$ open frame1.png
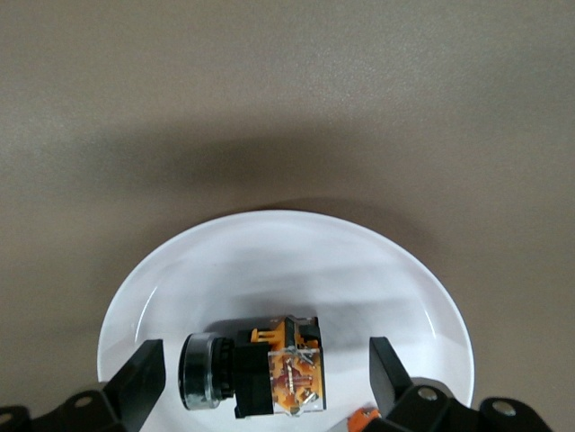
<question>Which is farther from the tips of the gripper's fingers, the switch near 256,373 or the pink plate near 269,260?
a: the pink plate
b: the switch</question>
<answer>a</answer>
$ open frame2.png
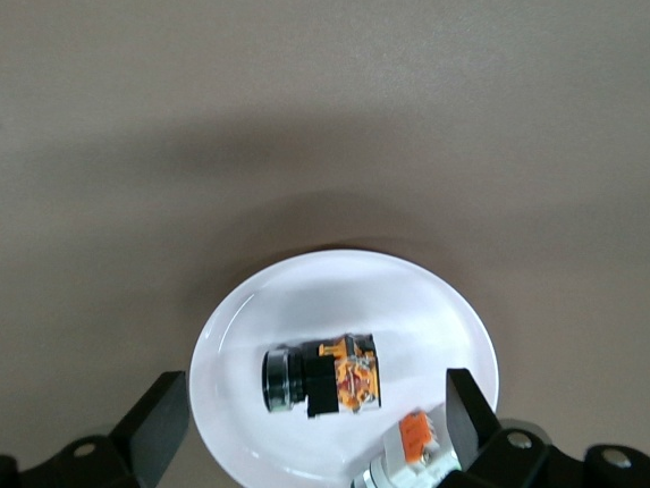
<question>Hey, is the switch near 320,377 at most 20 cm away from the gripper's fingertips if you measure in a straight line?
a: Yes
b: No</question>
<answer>a</answer>
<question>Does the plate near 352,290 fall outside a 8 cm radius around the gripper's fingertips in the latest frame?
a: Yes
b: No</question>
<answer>a</answer>
